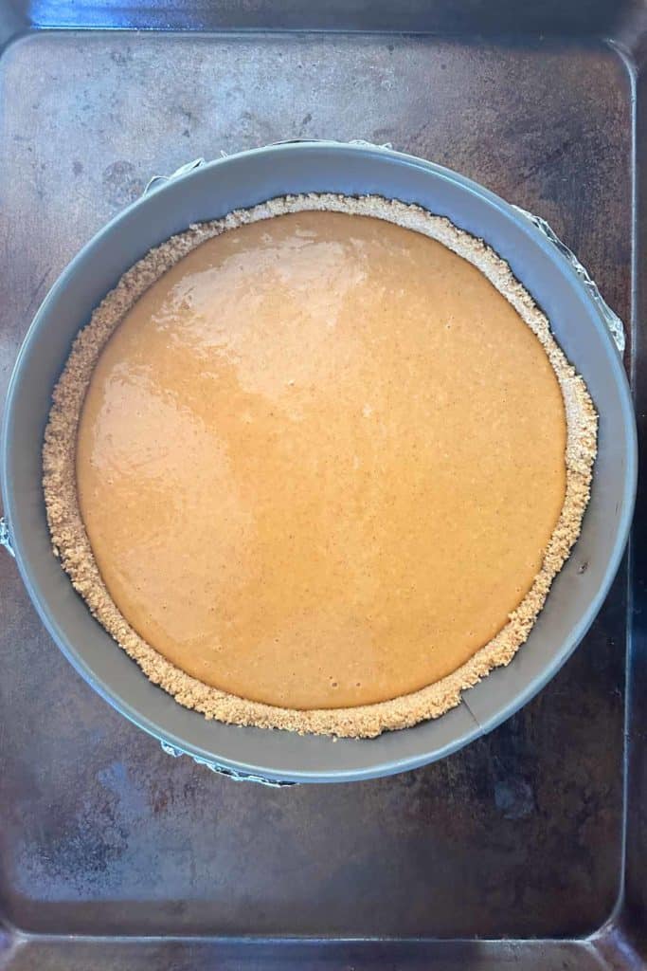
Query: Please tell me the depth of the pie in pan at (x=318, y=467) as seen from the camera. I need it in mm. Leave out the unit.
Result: 489
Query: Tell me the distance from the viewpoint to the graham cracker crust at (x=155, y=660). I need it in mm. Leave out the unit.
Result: 485
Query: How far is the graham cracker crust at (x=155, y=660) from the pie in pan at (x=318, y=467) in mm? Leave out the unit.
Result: 105
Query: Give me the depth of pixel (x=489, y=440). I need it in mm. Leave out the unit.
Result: 491
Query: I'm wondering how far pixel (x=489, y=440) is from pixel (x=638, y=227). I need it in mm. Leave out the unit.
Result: 130
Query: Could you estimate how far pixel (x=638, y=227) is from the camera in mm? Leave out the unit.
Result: 533
